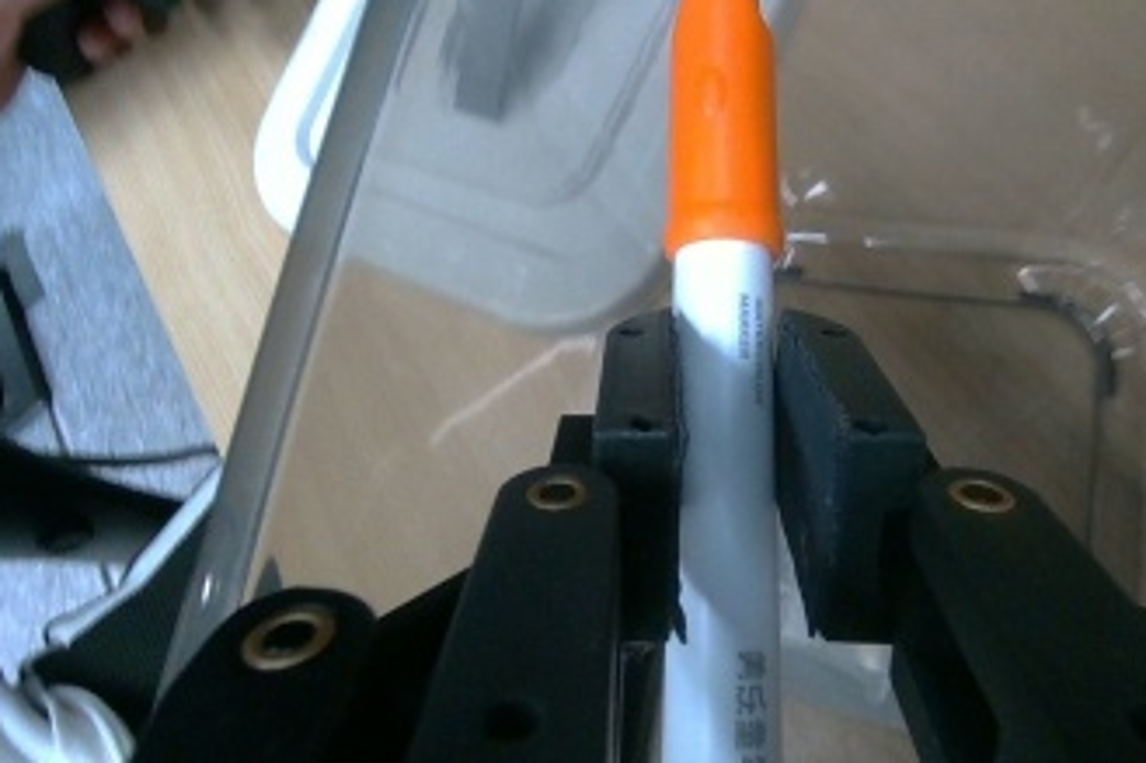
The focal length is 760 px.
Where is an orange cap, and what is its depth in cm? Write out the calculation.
Position in the image: (722, 120)
Opposite edges: (670, 113), (775, 113)
Apparent size = 775 - 670 = 105 px
Actual size: about 1.4 cm
Distance = focal length * actual size / apparent size = 760 * 1.4 / 105 = 10.1 cm
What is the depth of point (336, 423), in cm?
25.2
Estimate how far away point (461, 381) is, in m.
0.243
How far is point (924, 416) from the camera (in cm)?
19.9
